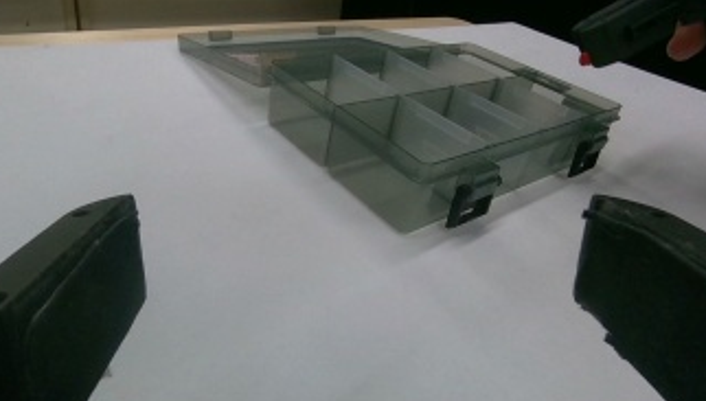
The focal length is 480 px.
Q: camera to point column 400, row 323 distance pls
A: Point column 400, row 323 sits about 7.5 inches away.
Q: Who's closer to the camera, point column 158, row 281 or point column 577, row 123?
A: Going with point column 158, row 281.
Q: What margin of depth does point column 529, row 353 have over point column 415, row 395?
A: Roughly 1.0 inches farther from the camera.
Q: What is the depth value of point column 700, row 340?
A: About 2.7 inches.
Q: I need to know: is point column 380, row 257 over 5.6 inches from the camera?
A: yes
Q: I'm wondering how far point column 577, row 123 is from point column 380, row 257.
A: Around 6.0 inches.
